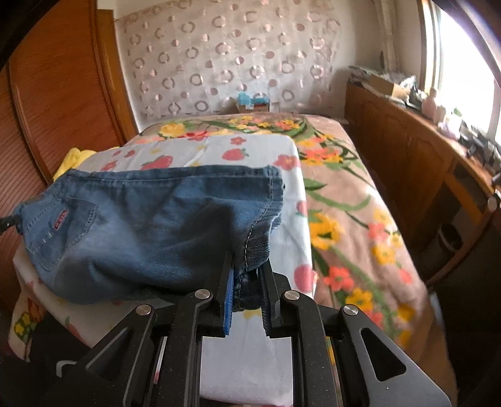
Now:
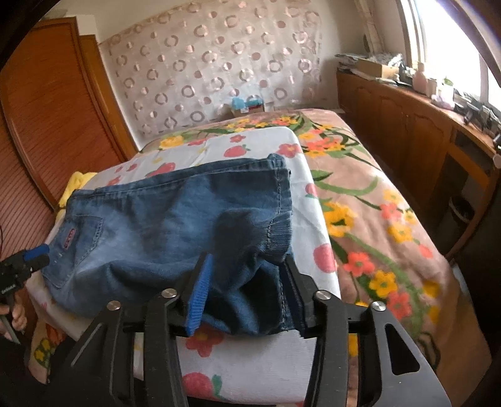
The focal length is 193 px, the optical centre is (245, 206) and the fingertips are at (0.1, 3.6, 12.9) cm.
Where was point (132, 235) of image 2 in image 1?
[124, 226]
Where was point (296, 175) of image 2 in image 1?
[290, 189]
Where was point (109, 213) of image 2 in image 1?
[103, 201]
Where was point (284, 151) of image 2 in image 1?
[282, 163]
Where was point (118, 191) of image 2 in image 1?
[114, 179]
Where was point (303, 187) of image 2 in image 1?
[295, 204]
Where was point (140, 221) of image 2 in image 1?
[132, 213]
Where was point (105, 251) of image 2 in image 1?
[96, 239]
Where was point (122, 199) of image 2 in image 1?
[117, 188]
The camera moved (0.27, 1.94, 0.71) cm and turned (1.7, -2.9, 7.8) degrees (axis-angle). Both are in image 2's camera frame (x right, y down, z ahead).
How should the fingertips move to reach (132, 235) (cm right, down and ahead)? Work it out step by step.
Match in image 1: (124, 226)
Lens distortion: too large to triangulate
Estimated depth ≈ 22.5 cm
Right of the camera ≈ -15.1 cm
Down from the camera ≈ 3.9 cm
Offset = (right, down, depth) - fingertips = (-15.1, 3.9, 22.5) - (0.1, 3.6, 12.9) = (-15.2, 0.3, 9.6) cm
Between the fingers? no
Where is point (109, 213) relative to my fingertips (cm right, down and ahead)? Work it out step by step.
Match in image 1: (103, 201)
Lens distortion: too large to triangulate
Estimated depth ≈ 24.3 cm
Right of the camera ≈ -20.9 cm
Down from the camera ≈ 1.1 cm
Offset = (right, down, depth) - fingertips = (-20.9, 1.1, 24.3) - (0.1, 3.6, 12.9) = (-21.0, -2.5, 11.4) cm
Between the fingers? no
